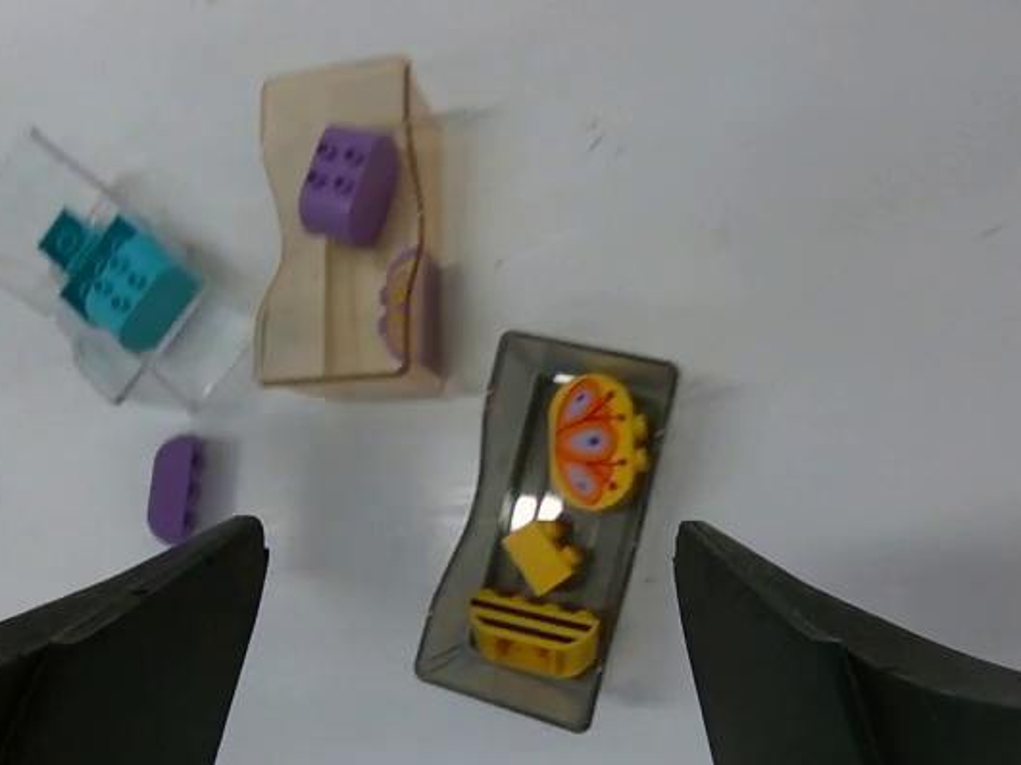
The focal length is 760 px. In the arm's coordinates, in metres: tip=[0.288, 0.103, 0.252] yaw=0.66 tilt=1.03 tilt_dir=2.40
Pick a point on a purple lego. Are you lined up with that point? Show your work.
Purple lego: at (352, 175)
Going straight down, the gripper lands at: (617, 537)
Error right in the image ≈ -0.126 m
Error up in the image ≈ 0.185 m
Image right, in the arm's axes = (cos(yaw), sin(yaw)) = (cos(0.66), sin(0.66)) = (0.790, 0.613)
Image up, in the arm's axes = (-sin(yaw), cos(yaw)) = (-0.613, 0.790)
Move = error right * image right + error up * image up = -0.126 * (0.790, 0.613) + 0.185 * (-0.613, 0.790) = (-0.213, 0.069) m
Goal = tip + move = (0.288, 0.103) + (-0.213, 0.069) = (0.075, 0.172) m
Distance to move = sqrt((-0.213)^2 + 0.069^2) = 0.224 m
Lined up (within 0.02 m)? 0.224 >= 0.02, so no
